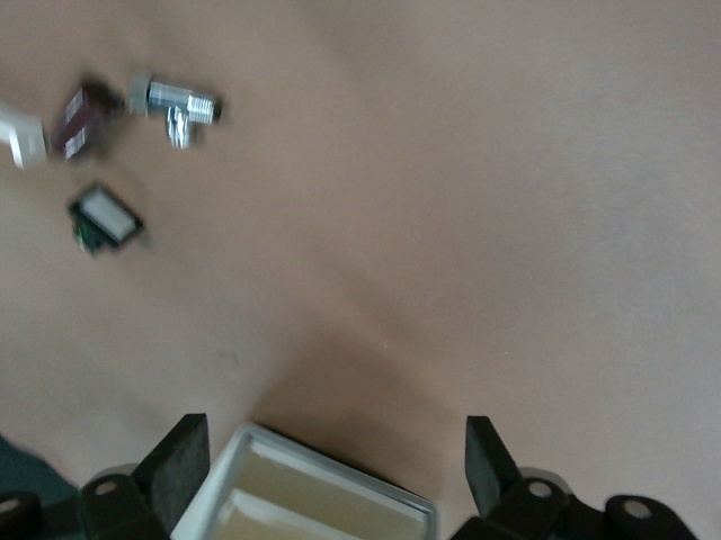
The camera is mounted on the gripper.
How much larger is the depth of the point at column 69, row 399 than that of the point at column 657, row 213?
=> ~0.289 m
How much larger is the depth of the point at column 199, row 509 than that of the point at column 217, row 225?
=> ~0.099 m
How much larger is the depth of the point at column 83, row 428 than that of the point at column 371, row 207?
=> ~0.292 m
